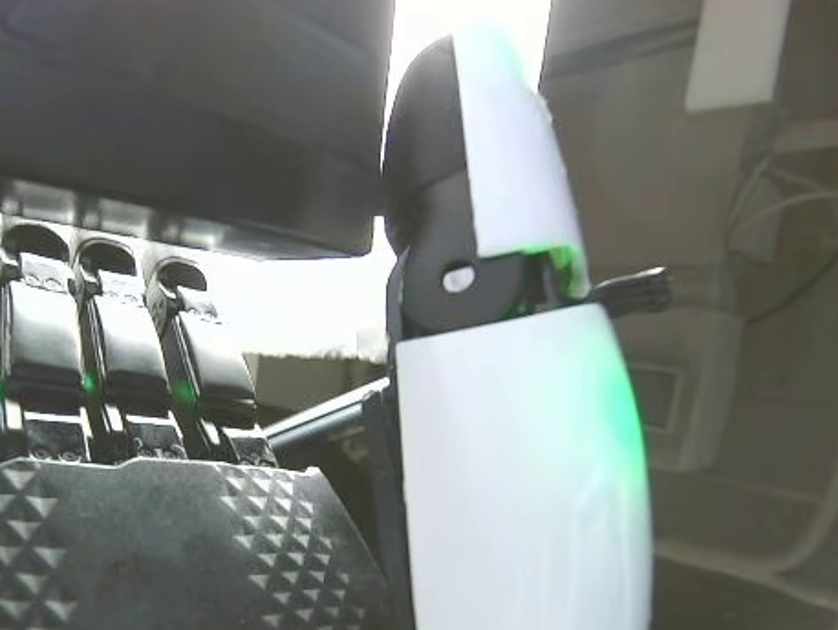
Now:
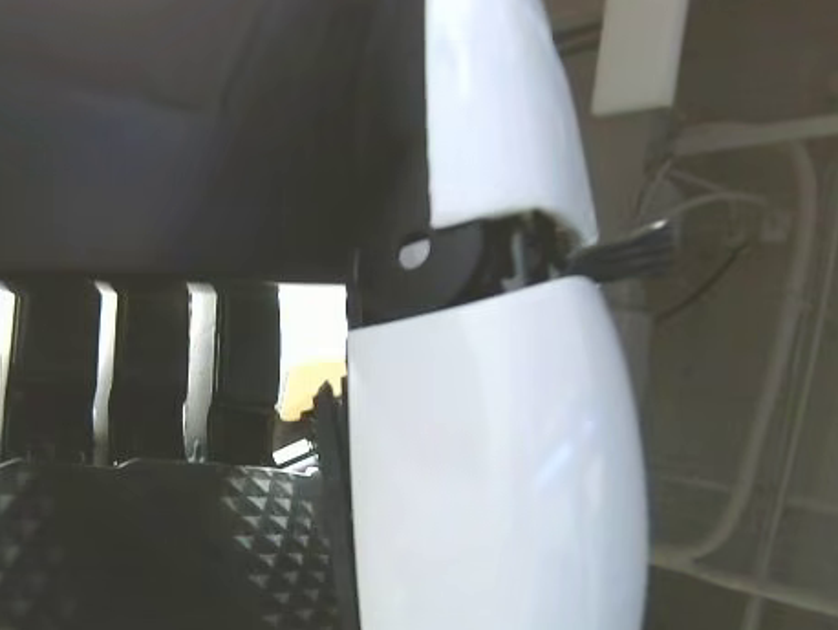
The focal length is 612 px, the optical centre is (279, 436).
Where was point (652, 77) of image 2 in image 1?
[749, 75]
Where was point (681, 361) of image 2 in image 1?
[773, 366]
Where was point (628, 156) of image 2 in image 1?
[723, 155]
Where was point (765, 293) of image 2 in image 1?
out of view
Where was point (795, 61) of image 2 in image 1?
out of view
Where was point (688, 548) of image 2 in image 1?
[772, 561]
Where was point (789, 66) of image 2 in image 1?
out of view
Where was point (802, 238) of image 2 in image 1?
out of view
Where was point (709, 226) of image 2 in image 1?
[807, 227]
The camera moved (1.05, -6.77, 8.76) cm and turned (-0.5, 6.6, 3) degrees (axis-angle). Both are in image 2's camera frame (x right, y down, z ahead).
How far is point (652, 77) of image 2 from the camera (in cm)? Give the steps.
In image 1: (749, 75)
Lens distortion: too large to triangulate
Estimated depth ≈ 156.6 cm
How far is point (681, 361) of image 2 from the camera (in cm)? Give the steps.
In image 1: (773, 366)
Lens distortion: too large to triangulate
Estimated depth ≈ 191.5 cm
